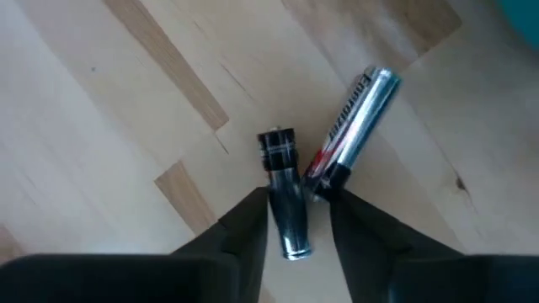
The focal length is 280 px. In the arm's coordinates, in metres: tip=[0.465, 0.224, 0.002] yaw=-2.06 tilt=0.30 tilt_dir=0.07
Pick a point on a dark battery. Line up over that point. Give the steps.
Dark battery: at (283, 189)
Spot straight below the gripper: (298, 200)
Offset right in the picture: about -0.005 m
Offset up in the picture: about 0.007 m
Picture right, in the arm's axes = (cos(yaw), sin(yaw)) = (cos(-2.06), sin(-2.06)) = (-0.470, -0.883)
Picture up, in the arm's axes = (-sin(yaw), cos(yaw)) = (0.883, -0.470)
Move = offset right * picture right + offset up * picture up = -0.005 * (-0.470, -0.883) + 0.007 * (0.883, -0.470) = (0.009, 0.001) m
Target = tip + move = (0.465, 0.224) + (0.009, 0.001) = (0.474, 0.225) m
Distance to move = sqrt(0.009^2 + 0.001^2) = 0.009 m
Lined up already (within 0.02 m)? 0.009 < 0.02, so yes
